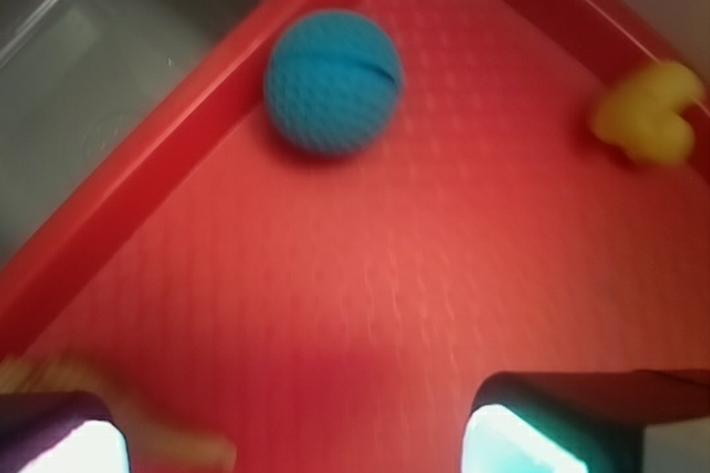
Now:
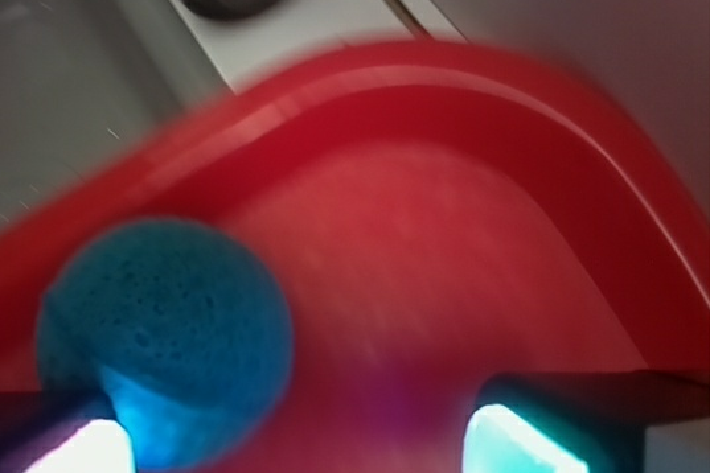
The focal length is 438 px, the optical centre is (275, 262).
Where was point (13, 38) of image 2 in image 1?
[69, 12]
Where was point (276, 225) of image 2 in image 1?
hidden
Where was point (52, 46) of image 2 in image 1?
[104, 9]
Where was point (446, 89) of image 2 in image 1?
out of view
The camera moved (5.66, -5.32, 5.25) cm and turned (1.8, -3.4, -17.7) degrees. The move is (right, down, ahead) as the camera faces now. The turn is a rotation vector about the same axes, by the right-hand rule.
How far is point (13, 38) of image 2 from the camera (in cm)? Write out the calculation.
Same point in image 1: (69, 12)
Lens distortion: too large to triangulate
Depth ~ 16.8 cm
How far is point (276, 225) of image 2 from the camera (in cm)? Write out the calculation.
Same point in image 1: hidden, so can't triangulate
Depth ~ 10.1 cm
